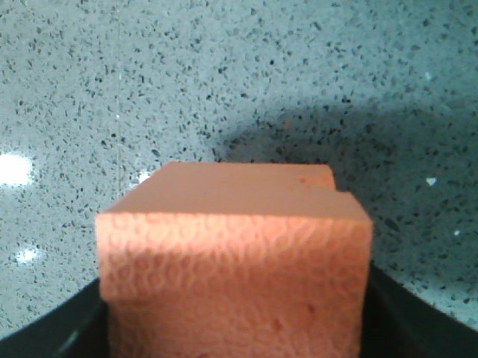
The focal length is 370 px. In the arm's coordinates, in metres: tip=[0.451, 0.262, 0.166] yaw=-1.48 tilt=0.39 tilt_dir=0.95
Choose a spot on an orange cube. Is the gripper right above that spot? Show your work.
Orange cube: pixel (231, 260)
Going straight down, the gripper lands at: (246, 271)
Offset right in the picture ≈ 0.010 m, after correcting for the viewing angle (in raw pixels, the point is left of the landing spot)
Offset up in the picture ≈ 0.018 m
Picture right, in the arm's axes = (cos(yaw), sin(yaw)) = (cos(-1.48), sin(-1.48)) = (0.091, -0.996)
Picture up, in the arm's axes = (-sin(yaw), cos(yaw)) = (0.996, 0.091)
Move = offset right · picture right + offset up · picture up = 0.010 · (0.091, -0.996) + 0.018 · (0.996, 0.091) = (0.019, -0.008) m
Target = tip + move = (0.451, 0.262) + (0.019, -0.008) = (0.470, 0.254) m
Length of the move = √(0.019² + (-0.008)²) = 0.021 m
Lined up (within 0.02 m)? 0.021 ≥ 0.02, so no
